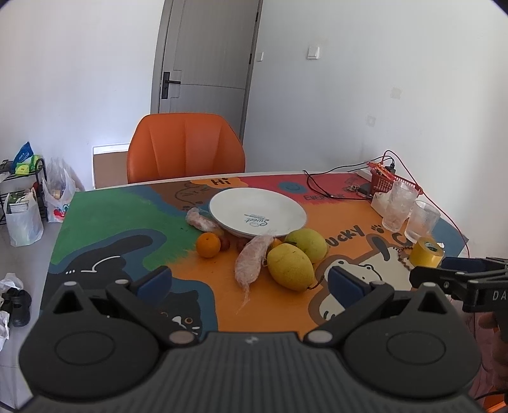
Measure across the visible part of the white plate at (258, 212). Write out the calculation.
Real size ≈ 20.2 cm
Edge pixels: (210, 213), (305, 213)
Apparent size = 305 - 210 = 95 px
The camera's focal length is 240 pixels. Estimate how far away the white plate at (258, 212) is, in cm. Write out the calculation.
Depth = focal length · real size / apparent size = 240 · 20.2 / 95 = 51.0 cm
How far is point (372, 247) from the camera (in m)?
0.485
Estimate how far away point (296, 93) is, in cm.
145.6
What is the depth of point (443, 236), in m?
0.579
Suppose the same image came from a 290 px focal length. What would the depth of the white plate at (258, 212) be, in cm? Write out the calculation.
Depth = focal length · real size / apparent size = 290 · 20.2 / 95 = 61.7 cm
